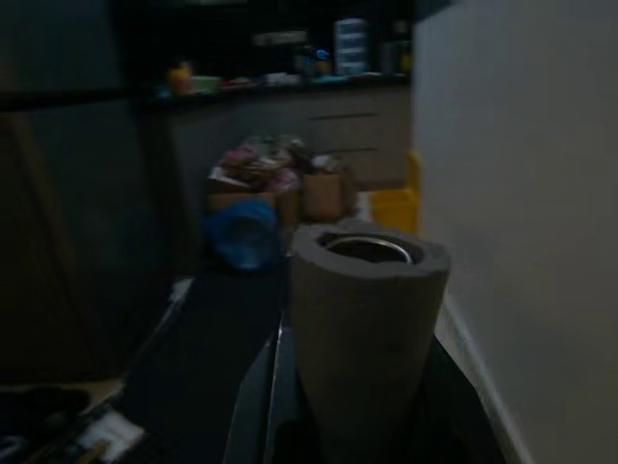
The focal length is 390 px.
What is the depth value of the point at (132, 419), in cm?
109.6 centimeters
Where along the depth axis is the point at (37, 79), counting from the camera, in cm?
99.7 centimeters
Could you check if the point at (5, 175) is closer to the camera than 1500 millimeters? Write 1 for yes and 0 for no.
1
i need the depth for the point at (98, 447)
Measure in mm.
994 millimeters
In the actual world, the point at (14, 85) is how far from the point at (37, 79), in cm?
7.1 centimeters
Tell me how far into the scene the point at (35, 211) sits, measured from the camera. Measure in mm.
1017 millimeters
